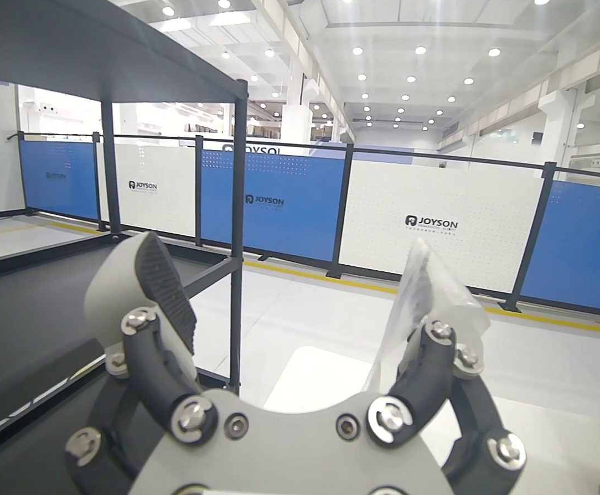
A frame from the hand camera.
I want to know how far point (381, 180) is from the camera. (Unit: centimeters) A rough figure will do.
217 centimeters
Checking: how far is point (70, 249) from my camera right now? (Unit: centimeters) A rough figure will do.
51 centimeters
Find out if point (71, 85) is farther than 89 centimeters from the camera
no
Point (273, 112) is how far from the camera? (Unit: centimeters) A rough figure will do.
548 centimeters
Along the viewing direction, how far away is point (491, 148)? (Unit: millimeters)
5251 millimeters
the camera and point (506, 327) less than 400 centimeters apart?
yes
